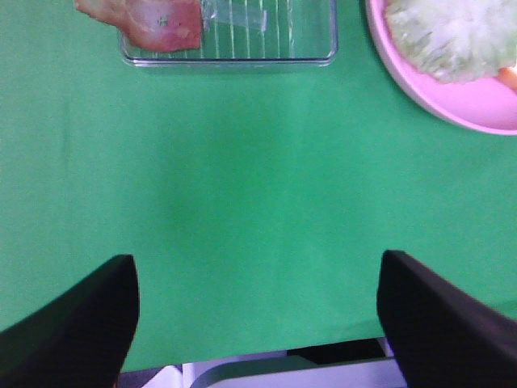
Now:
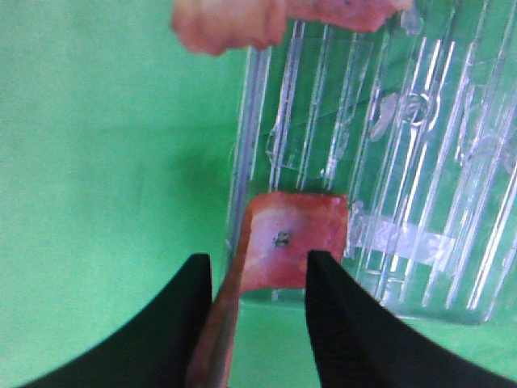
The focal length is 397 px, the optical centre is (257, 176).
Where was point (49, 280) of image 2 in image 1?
[22, 75]
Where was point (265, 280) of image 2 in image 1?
[158, 46]
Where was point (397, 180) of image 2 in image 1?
out of view
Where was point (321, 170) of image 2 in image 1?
out of view
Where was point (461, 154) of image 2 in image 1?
out of view
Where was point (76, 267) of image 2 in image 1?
[38, 63]
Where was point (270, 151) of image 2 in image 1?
out of view
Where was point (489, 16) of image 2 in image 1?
out of view
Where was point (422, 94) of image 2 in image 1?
out of view
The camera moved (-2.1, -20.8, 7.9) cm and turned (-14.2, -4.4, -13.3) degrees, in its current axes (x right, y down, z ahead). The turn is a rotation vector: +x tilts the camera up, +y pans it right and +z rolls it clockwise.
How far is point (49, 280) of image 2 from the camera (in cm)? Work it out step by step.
In image 1: (22, 75)
Lens distortion: small
Without the rotation = (22, 75) rotated by (14.2, 4.4, 13.3) degrees = (80, -86)
Parallax in y = -86 - 280 = -366 px
Pixels from centre = -86 - 176 = -262 px
Depth = (focal length * move down - pixels from centre * move ahead) / parallax = (397 * (-20.8) - (-262) * 7.9) / (-366) = (-8257.6 - (-2069.8)) / (-366) = -6187.8 / (-366) = 16.9 cm
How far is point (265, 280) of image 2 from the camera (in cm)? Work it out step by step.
In image 1: (158, 46)
Lens distortion: small
Without the rotation = (158, 46) rotated by (14.2, 4.4, 13.3) degrees = (227, -91)
Parallax in y = -91 - 280 = -371 px
Pixels from centre = -91 - 176 = -267 px
Depth = (focal length * move down - pixels from centre * move ahead) / parallax = (397 * (-20.8) - (-267) * 7.9) / (-371) = (-8257.6 - (-2109.3)) / (-371) = -6148.3 / (-371) = 16.6 cm
